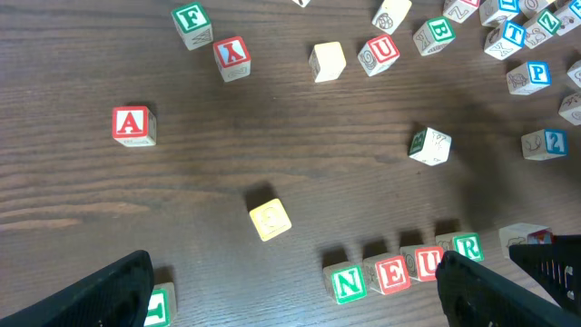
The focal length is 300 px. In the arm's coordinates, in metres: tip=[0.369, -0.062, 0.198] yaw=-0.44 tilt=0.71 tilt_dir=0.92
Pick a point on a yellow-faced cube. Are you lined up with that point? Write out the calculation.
Yellow-faced cube: at (270, 221)
Where the gripper would land if lowered vertically: (254, 246)
Error right in the picture ≈ 0.014 m
Error up in the picture ≈ 0.023 m
Picture right, in the arm's axes = (cos(yaw), sin(yaw)) = (cos(-0.44), sin(-0.44)) = (0.905, -0.426)
Picture up, in the arm's axes = (-sin(yaw), cos(yaw)) = (0.426, 0.905)
Move = error right × picture right + error up × picture up = 0.014 × (0.905, -0.426) + 0.023 × (0.426, 0.905) = (0.022, 0.015) m
Goal = tip + move = (0.369, -0.062) + (0.022, 0.015) = (0.391, -0.047) m
Length of the move = √(0.022² + 0.015²) = 0.027 m
Lined up (within 0.02 m)? 0.027 ≥ 0.02, so no
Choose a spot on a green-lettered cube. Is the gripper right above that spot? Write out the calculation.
Green-lettered cube: at (192, 22)
Where the gripper would land if lowered vertically: (254, 246)
Error right in the picture ≈ -0.072 m
Error up in the picture ≈ 0.217 m
Picture right, in the arm's axes = (cos(yaw), sin(yaw)) = (cos(-0.44), sin(-0.44)) = (0.905, -0.426)
Picture up, in the arm's axes = (-sin(yaw), cos(yaw)) = (0.426, 0.905)
Move = error right × picture right + error up × picture up = -0.072 × (0.905, -0.426) + 0.217 × (0.426, 0.905) = (0.027, 0.227) m
Goal = tip + move = (0.369, -0.062) + (0.027, 0.227) = (0.396, 0.165) m
Length of the move = √(0.027² + 0.227²) = 0.229 m
Lined up (within 0.02 m)? 0.229 ≥ 0.02, so no
